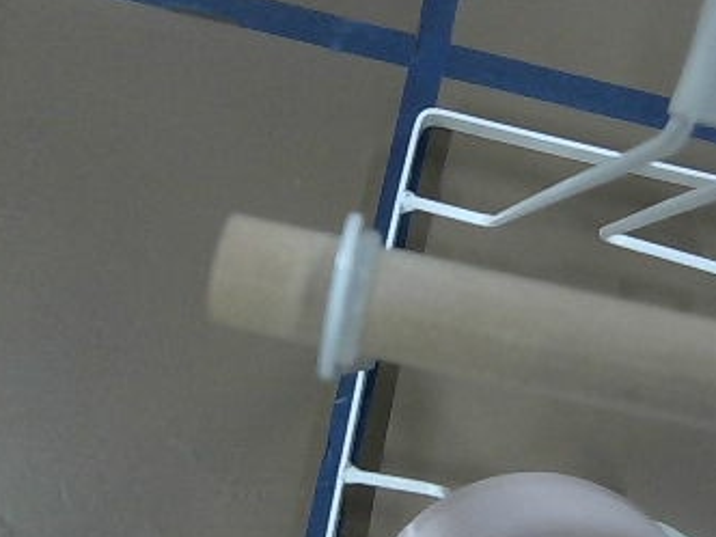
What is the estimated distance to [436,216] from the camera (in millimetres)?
290

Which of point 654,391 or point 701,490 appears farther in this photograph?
point 701,490

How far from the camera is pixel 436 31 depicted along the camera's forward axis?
29.8 cm

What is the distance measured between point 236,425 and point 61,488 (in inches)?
1.99

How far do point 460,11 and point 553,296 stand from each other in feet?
0.648

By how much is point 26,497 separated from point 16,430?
0.062 ft

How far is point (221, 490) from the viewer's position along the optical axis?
0.286 metres

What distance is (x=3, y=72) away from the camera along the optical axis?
11.90 inches

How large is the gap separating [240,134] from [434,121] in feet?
0.182

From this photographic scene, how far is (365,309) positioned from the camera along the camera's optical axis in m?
0.114

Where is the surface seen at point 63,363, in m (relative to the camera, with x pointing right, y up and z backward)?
(-0.081, -0.027, -0.293)

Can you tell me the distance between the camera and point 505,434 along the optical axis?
283 mm

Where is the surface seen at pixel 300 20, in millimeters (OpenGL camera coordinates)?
(-16, 71, -300)

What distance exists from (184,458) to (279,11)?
130 mm

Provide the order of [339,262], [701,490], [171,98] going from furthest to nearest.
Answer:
[171,98] > [701,490] > [339,262]

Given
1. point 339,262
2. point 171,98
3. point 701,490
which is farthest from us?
point 171,98

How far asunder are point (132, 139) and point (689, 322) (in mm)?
213

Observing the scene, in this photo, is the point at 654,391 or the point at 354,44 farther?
the point at 354,44

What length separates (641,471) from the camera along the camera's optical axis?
28.0 centimetres

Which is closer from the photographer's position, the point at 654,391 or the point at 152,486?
the point at 654,391

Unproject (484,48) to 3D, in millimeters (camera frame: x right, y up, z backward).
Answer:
(37, 64, -296)

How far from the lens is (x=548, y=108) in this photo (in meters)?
0.293

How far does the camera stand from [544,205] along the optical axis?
0.934 feet
